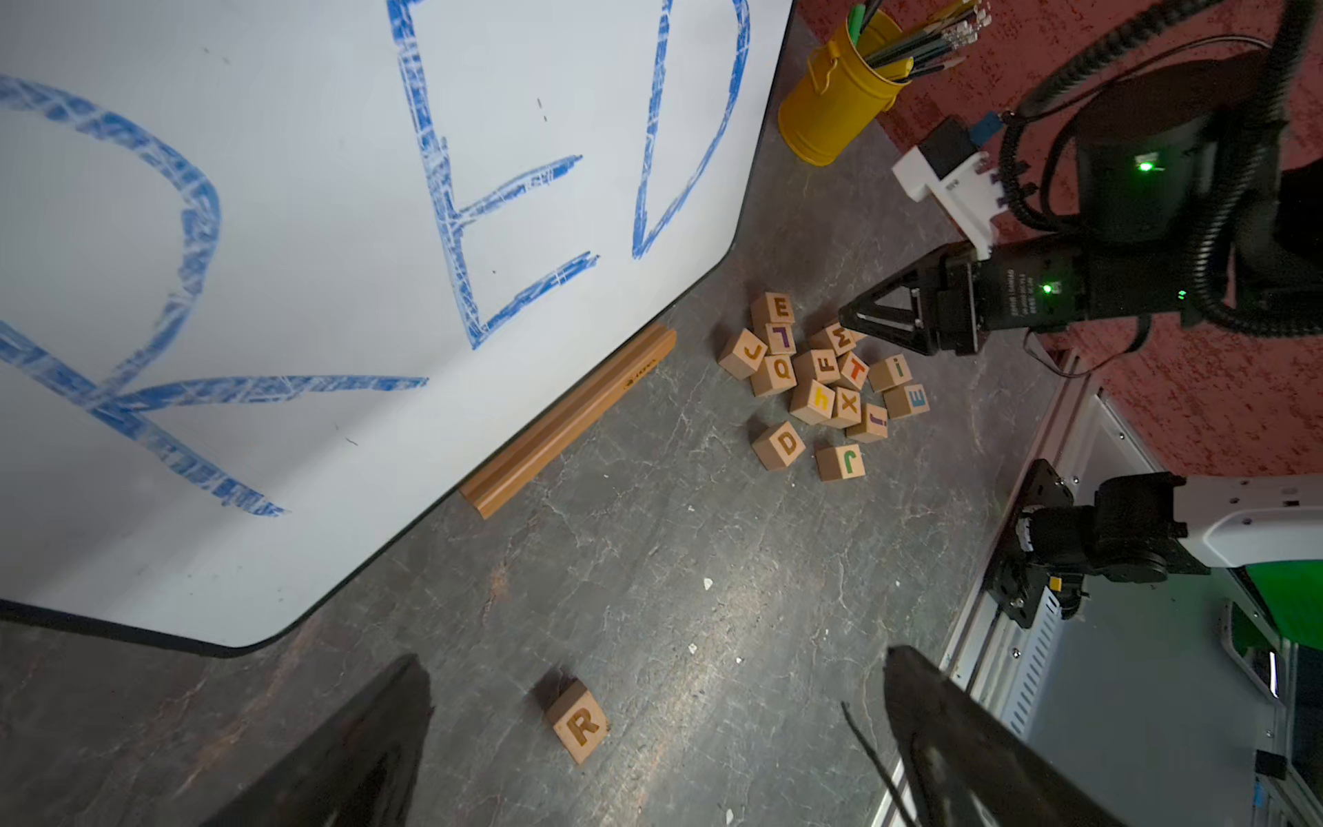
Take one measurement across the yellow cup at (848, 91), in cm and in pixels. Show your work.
Real size ~ 9.2 cm
Endpoints: (812, 54), (874, 117)
Size in the image = sqrt((874 - 812)**2 + (117 - 54)**2) = 88 px
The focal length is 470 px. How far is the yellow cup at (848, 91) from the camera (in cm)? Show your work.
Distance from the camera = focal length * real size / size in the image = 470 * 9.2 / 88 = 49.1 cm
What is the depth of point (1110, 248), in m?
0.274
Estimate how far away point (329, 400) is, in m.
0.184
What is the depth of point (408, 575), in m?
0.313
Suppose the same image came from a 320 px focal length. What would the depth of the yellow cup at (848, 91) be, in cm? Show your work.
Distance from the camera = focal length * real size / size in the image = 320 * 9.2 / 88 = 33.5 cm
